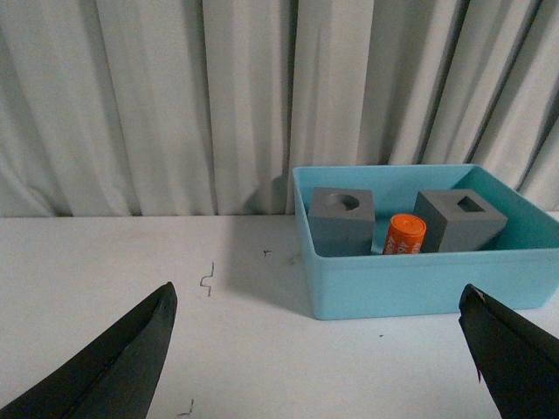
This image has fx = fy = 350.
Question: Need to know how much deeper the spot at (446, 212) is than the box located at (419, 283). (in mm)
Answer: 88 mm

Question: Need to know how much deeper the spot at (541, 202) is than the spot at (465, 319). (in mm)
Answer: 552 mm

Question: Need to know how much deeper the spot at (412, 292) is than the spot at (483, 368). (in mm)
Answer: 314 mm

